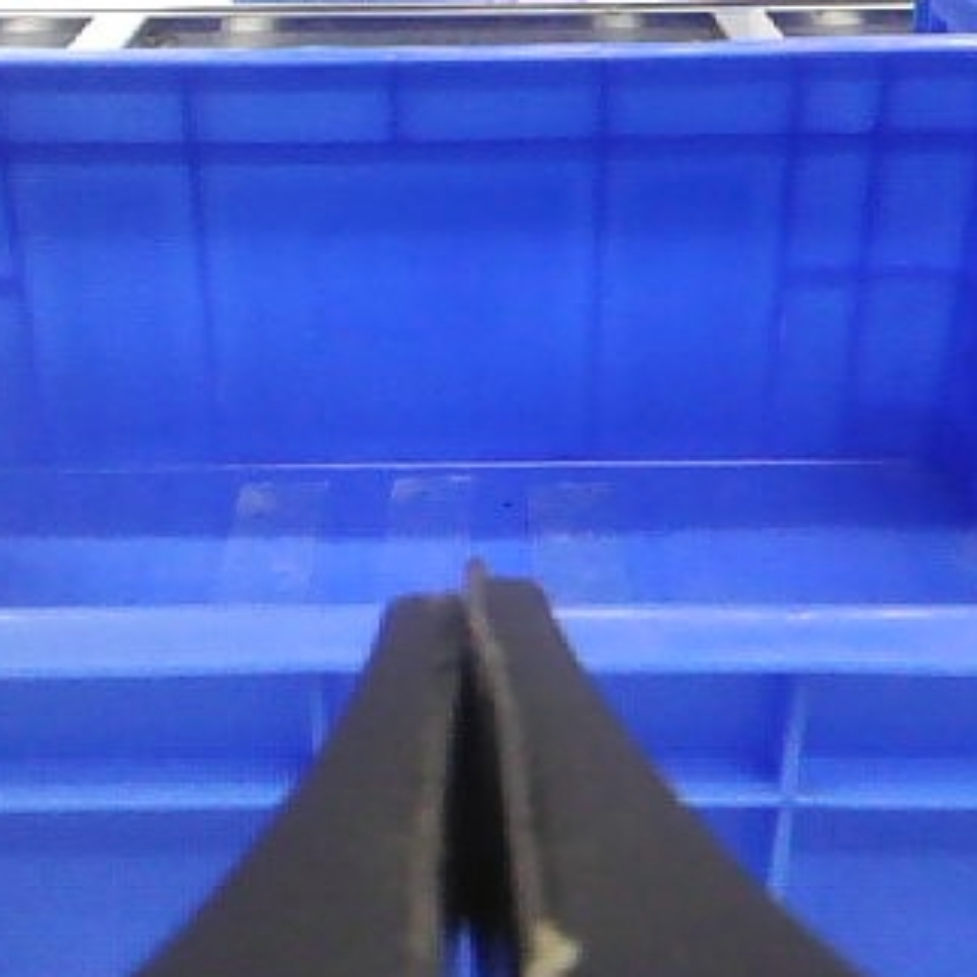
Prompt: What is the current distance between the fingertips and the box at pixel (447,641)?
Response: 1.7 cm

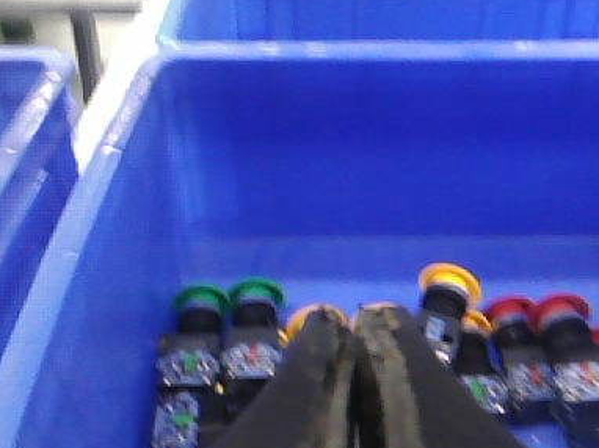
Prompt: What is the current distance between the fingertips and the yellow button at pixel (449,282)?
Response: 35.6 cm

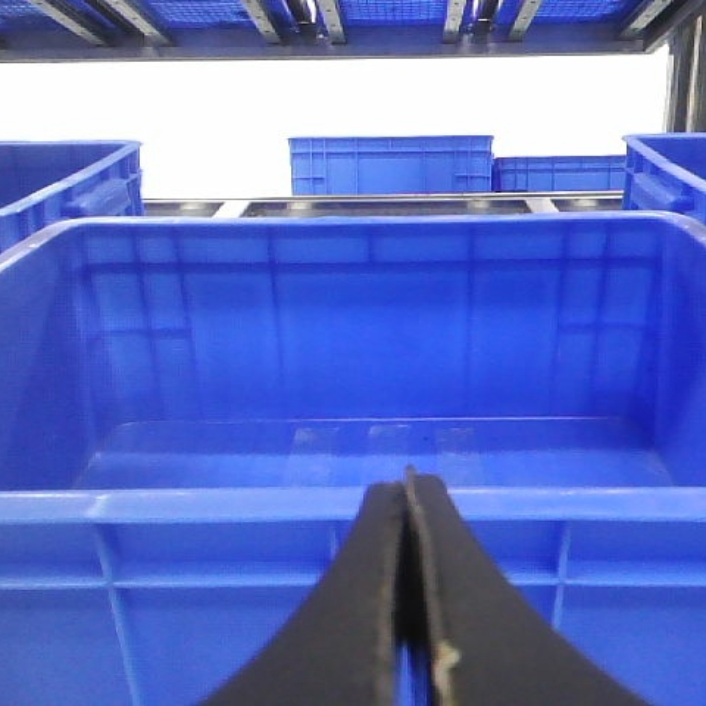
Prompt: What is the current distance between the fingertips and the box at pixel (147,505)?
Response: 11.9 cm

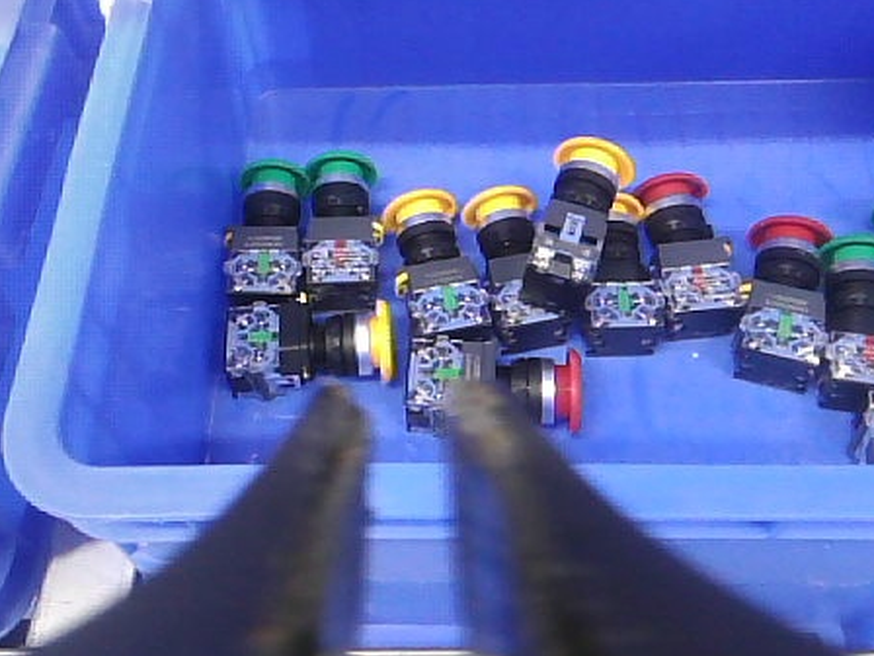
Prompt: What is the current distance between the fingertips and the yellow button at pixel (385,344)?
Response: 30.6 cm

